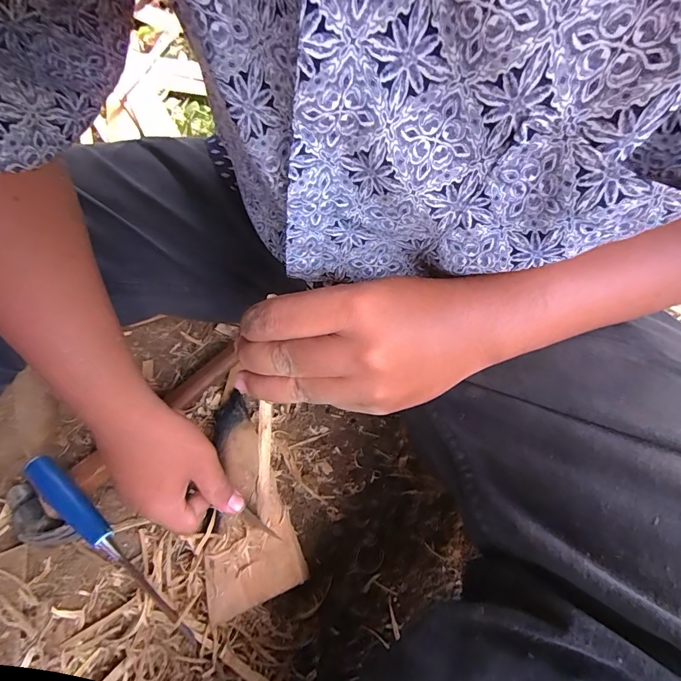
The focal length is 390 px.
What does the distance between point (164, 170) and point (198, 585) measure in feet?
1.285

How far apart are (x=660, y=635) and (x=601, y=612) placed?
22 millimetres

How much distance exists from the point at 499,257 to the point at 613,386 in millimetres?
100

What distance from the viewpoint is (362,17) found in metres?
0.148

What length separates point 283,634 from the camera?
1.116 ft

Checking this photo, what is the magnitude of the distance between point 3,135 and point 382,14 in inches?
7.17

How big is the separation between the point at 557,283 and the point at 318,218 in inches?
5.68

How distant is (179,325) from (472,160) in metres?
0.457

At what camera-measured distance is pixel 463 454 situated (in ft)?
0.894

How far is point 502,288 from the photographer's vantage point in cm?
22.5

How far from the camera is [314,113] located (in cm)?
17.5

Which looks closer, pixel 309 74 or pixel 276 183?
pixel 309 74

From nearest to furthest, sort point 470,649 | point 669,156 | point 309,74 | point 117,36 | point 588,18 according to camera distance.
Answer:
point 588,18 → point 309,74 → point 669,156 → point 470,649 → point 117,36

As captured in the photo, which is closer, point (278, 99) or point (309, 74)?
point (309, 74)

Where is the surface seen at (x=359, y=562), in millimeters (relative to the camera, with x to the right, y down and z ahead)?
(18, 206, 362)

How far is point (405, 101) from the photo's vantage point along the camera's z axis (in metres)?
0.171

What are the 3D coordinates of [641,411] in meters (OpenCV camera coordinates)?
(0.164, 0.039, 0.213)

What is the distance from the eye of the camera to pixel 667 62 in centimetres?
13.2

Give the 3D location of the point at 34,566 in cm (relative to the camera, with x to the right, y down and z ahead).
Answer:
(-29.2, 21.5, 37.1)

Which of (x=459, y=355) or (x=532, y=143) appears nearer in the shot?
(x=532, y=143)

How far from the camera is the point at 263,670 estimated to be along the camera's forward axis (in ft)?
1.086

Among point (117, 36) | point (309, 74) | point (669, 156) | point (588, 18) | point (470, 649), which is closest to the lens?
point (588, 18)

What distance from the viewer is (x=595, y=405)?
221 mm
